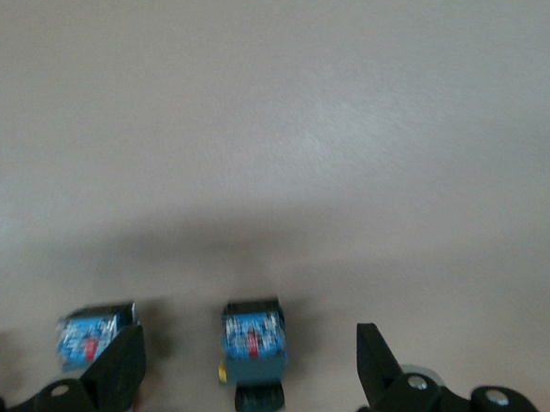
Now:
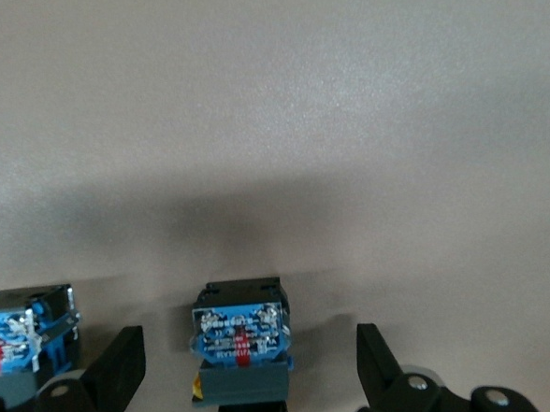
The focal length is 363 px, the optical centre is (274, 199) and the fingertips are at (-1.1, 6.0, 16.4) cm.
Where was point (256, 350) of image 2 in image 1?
[262, 348]
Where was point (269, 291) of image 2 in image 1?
[270, 304]
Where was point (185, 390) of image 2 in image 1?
[215, 375]
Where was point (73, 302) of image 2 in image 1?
[135, 314]
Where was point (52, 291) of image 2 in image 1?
[125, 305]
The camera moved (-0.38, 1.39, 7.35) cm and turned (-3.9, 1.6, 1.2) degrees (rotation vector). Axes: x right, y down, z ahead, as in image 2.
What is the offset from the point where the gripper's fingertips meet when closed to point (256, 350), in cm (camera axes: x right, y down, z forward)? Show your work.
Same point in image 1: (262, 348)
Lens distortion: small
With the camera's turn undone = (262, 348) rotated by (3.9, -1.6, -1.2) degrees = (255, 320)
Parallax in y = 320 − 350 = -30 px
Pixels from centre = 320 − 199 = 121 px
Depth = (focal length × move down − pixels from centre × move ahead) ÷ parallax = (363 × 1.39 − 121 × 7.35) ÷ (-30) = (504.57 − 889.35) ÷ (-30) = -384.78 ÷ (-30) = 12.8 cm
Right of the camera = (x − centre x) × depth ÷ focal length = (256 − 274) × 12.8 ÷ 363 = -0.6 cm
Down from the camera = (y − centre y) × depth ÷ focal length = (350 − 199) × 12.8 ÷ 363 = 5.3 cm
Offset = (right, down, depth) − fingertips = (-0.6, 5.3, 12.8) − (-1.1, 6.0, 16.4) = (0.5, -0.7, -3.6) cm
Between the fingers? maybe
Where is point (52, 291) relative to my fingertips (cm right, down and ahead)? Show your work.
Same point in image 1: (125, 305)
Lens distortion: small
With the camera's turn undone = (125, 305) rotated by (3.9, -1.6, -1.2) degrees = (118, 283)
Parallax in x = 118 − 52 = 66 px
Pixels from centre = 118 − 274 = -156 px
Depth = (focal length × move right − pixels from centre × move ahead) ÷ parallax = (363 × (-0.38) − (-156) × 7.35) ÷ 66 = (-137.94 − (-1146.6)) ÷ 66 = 1008.66 ÷ 66 = 15.3 cm
Right of the camera = (x − centre x) × depth ÷ focal length = (52 − 274) × 15.3 ÷ 363 = -9.4 cm
Down from the camera = (y − centre y) × depth ÷ focal length = (291 − 199) × 15.3 ÷ 363 = 3.9 cm
Offset = (right, down, depth) − fingertips = (-9.4, 3.9, 15.3) − (-1.1, 6.0, 16.4) = (-8.3, -2.1, -1.1) cm
Between the fingers? no
